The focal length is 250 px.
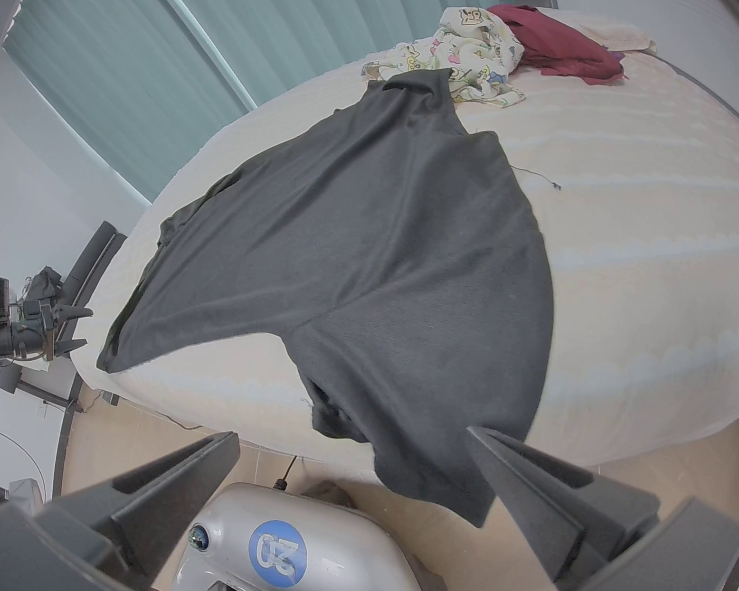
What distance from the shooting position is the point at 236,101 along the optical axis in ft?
4.122

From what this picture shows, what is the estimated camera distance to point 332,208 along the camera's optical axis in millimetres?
242

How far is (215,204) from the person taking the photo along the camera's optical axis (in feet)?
1.261

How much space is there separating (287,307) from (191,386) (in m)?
0.135

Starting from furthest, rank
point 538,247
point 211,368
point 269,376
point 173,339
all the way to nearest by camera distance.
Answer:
point 173,339 > point 211,368 > point 269,376 > point 538,247

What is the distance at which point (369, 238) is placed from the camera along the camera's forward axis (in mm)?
197

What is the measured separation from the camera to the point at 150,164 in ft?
4.965

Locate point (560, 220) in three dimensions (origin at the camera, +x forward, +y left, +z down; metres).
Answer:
(0.153, -0.139, -0.055)

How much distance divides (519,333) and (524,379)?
0.025 m

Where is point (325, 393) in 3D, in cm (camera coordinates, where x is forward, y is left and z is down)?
(13.9, 2.6, 5.9)

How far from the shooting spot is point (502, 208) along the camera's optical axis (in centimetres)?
16.6

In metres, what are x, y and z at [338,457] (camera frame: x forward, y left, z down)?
(0.149, 0.019, 0.112)

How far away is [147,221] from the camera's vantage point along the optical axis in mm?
681

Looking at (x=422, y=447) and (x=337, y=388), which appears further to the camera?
(x=337, y=388)

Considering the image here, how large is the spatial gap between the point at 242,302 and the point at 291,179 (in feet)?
0.642

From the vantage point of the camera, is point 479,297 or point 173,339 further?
point 173,339

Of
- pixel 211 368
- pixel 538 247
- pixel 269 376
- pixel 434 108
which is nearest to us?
pixel 538 247

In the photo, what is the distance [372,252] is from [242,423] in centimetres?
18.3

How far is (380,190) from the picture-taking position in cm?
23.2

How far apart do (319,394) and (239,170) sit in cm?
46.4

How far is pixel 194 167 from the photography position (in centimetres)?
80.9

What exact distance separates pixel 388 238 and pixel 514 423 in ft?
0.478

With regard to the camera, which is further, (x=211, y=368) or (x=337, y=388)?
(x=211, y=368)
